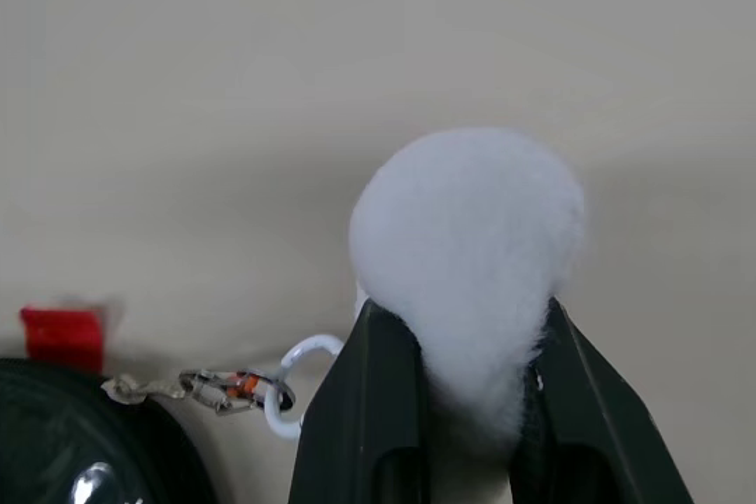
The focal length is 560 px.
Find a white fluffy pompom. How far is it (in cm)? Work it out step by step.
Location: (468, 226)
Edges: (359, 290), (533, 346)
Apparent size = √((533 - 359)² + (346 - 290)²) = 183 px
True size ≈ 2.5 cm
Depth = focal length · true size / apparent size = 560 · 2.5 / 183 = 7.7 cm
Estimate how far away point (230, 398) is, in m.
0.162
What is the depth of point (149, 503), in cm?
15.0
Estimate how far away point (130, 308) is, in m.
0.185
